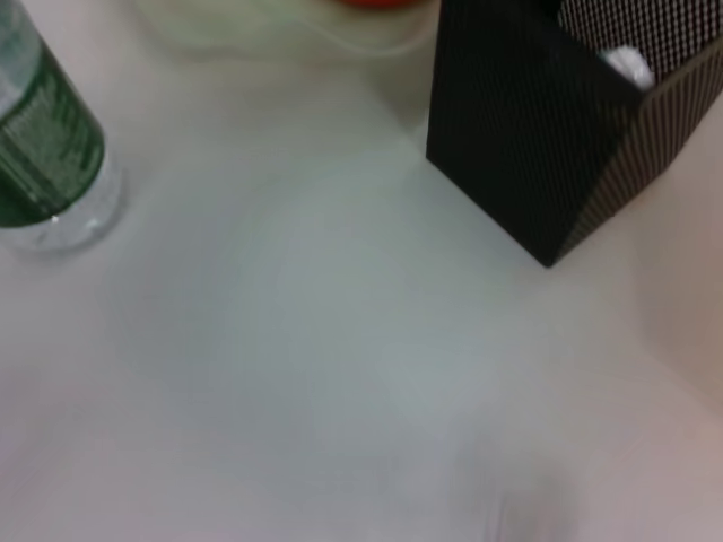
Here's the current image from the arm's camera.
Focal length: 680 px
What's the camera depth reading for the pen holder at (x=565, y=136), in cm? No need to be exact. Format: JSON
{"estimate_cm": 21}
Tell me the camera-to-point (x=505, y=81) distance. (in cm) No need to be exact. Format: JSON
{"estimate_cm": 21}
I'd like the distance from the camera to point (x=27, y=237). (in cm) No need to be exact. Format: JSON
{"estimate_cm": 25}
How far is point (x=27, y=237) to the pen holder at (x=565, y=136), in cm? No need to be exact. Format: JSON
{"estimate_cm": 19}
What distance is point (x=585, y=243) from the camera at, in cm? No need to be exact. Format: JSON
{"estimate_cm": 27}
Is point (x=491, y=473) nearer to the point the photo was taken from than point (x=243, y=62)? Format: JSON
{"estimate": true}
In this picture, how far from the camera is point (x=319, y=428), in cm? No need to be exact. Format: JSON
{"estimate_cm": 24}
